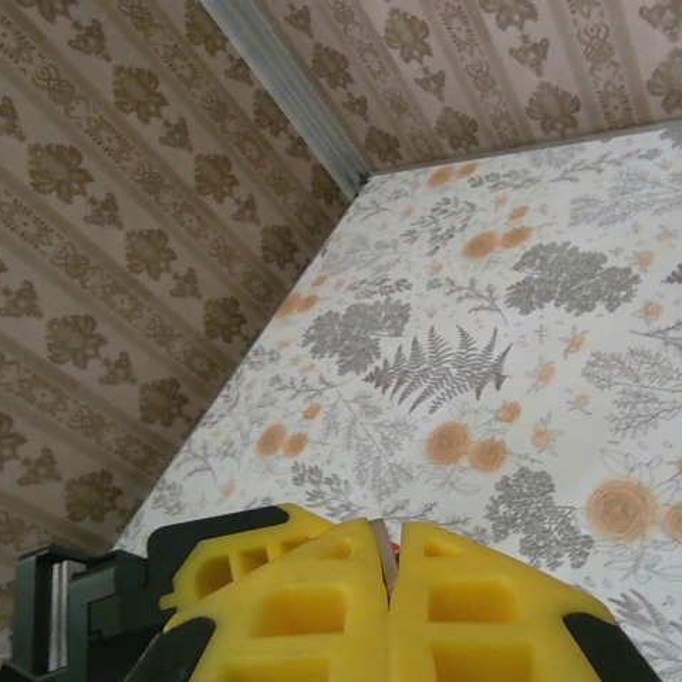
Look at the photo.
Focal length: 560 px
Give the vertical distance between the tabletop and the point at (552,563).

0 mm

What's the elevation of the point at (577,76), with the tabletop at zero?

54 mm

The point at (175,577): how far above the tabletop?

260 mm

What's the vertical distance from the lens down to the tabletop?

359 mm

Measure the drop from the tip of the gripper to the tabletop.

281 mm

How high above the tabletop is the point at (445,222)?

0 mm

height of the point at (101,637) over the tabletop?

266 mm

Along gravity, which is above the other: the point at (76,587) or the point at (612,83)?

the point at (76,587)

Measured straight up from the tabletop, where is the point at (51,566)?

276 mm

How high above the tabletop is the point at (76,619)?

270 mm

